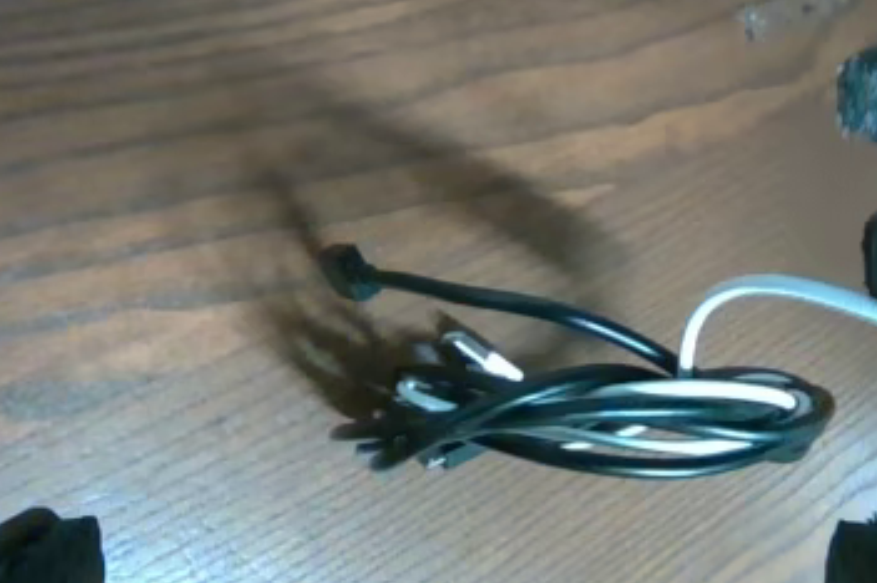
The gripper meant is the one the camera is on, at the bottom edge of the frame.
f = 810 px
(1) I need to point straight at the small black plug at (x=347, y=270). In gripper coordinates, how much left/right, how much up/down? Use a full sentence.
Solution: To line the gripper up with the small black plug at (x=347, y=270) in its own frame, it should move 3.7 cm to the left and 3.3 cm down.
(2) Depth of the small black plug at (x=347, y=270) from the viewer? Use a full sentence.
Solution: From where the picture was taken, the small black plug at (x=347, y=270) is about 24.1 cm away.
